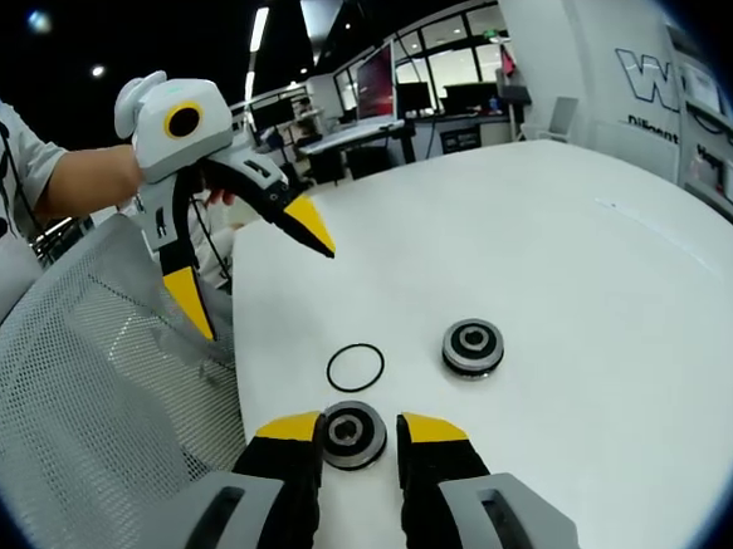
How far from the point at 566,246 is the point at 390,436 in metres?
0.277

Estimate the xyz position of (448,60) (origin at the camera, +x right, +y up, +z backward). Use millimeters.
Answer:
(1089, 2830, -2553)

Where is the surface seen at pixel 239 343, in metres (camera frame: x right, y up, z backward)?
(-0.124, -0.067, -0.234)

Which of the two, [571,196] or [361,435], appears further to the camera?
[571,196]

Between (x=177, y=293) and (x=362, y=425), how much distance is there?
0.133 meters

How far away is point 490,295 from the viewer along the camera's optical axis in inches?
8.50

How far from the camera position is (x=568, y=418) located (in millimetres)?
111

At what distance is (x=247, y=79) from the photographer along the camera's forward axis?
10.232 ft

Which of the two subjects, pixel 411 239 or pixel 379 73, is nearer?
pixel 411 239

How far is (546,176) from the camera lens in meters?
0.443

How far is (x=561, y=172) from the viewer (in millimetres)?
453

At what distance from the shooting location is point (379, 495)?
0.109 m

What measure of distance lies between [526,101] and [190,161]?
2.417 metres

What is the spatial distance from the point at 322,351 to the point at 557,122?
224.4 cm

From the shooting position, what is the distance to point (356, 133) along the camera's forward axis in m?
0.603

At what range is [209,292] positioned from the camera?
0.962 feet

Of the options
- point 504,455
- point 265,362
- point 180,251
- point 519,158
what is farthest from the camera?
point 519,158

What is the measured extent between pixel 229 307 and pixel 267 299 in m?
0.069

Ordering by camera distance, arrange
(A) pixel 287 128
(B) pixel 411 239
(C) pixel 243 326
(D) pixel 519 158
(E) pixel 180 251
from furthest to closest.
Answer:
(A) pixel 287 128
(D) pixel 519 158
(B) pixel 411 239
(C) pixel 243 326
(E) pixel 180 251

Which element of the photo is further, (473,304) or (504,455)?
(473,304)

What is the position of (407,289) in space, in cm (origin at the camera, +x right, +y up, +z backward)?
(3.9, -1.4, -24.8)

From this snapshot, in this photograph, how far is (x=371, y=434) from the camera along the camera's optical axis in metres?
0.126

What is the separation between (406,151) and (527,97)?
5.907 feet
